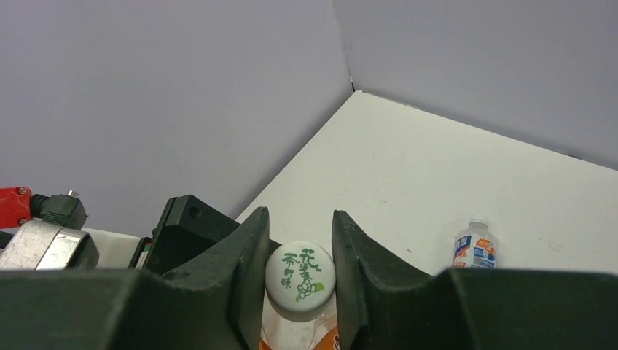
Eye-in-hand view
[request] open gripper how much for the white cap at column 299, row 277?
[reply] Just about 0.027 m.
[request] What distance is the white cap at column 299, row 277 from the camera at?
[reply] I'd say 0.125 m.
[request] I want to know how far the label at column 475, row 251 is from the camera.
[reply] It's roughly 0.523 m from the lens.
